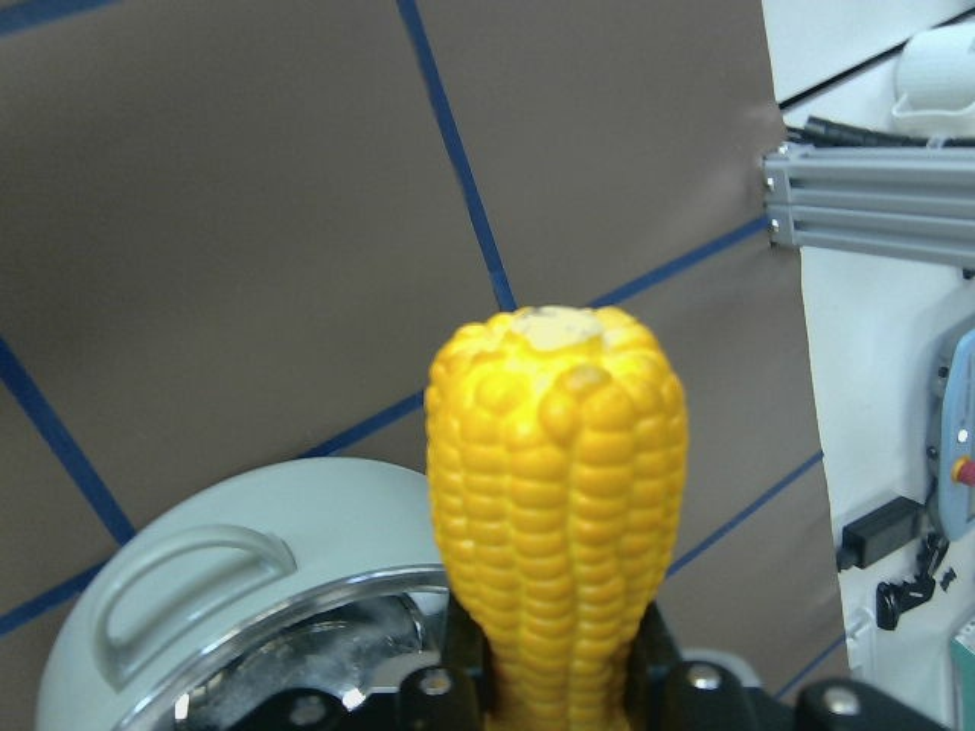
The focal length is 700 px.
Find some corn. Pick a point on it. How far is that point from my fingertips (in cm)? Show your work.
Where the fingertips would meet: at (546, 620), depth ≈ 16.0 cm
Corn: at (556, 418), depth ≈ 10.5 cm
Ahead = object depth - fingertip depth = 10.5 - 16.0 = -5.5 cm
Right of the fingertips ≈ -0.3 cm
Down from the fingertips ≈ -5.0 cm
Straight-line distance = √(ahead² + right² + down²) = √((-5.5)² + (-0.3)² + (-5.0)²) = 7.4 cm
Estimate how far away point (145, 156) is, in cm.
31.9
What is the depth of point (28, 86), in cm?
29.3
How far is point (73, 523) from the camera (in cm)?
34.4
